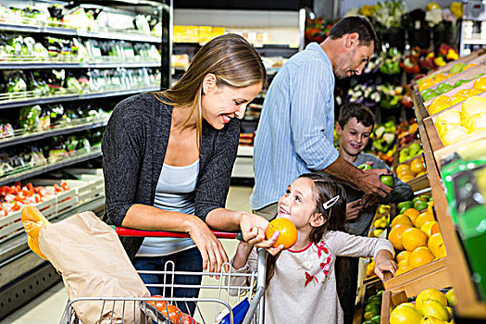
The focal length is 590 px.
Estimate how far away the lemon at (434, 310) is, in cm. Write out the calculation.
Endpoints: (421, 307), (450, 314)
Real size ~ 9.6 cm
Apparent size = sqrt((450 - 421)**2 + (314 - 307)**2) = 30 px
Distance = focal length * real size / apparent size = 590 * 9.6 / 30 = 188.8 cm
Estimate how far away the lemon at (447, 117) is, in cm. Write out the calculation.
Endpoints: (435, 119), (460, 119)
Real size ~ 8.0 cm
Apparent size = 460 - 435 = 25 px
Distance = focal length * real size / apparent size = 590 * 8.0 / 25 = 188.8 cm
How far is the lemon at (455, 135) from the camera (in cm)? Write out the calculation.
Endpoints: (441, 141), (466, 129)
Real size ~ 7.3 cm
Apparent size = sqrt((466 - 441)**2 + (141 - 129)**2) = 28 px
Distance = focal length * real size / apparent size = 590 * 7.3 / 28 = 153.8 cm
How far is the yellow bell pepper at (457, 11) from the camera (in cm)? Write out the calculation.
Endpoints: (458, 2), (458, 19)
Real size ~ 21.3 cm
Apparent size = 19 - 2 = 17 px
Distance = focal length * real size / apparent size = 590 * 21.3 / 17 = 739.2 cm
